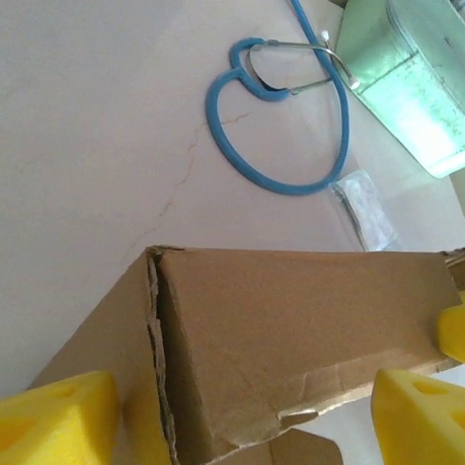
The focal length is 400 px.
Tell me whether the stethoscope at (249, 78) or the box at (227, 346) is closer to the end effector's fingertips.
The box — that one's closer.
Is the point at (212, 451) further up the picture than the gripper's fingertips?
No.
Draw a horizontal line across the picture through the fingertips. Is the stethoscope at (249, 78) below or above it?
In the picture, the stethoscope at (249, 78) is above the fingertips.
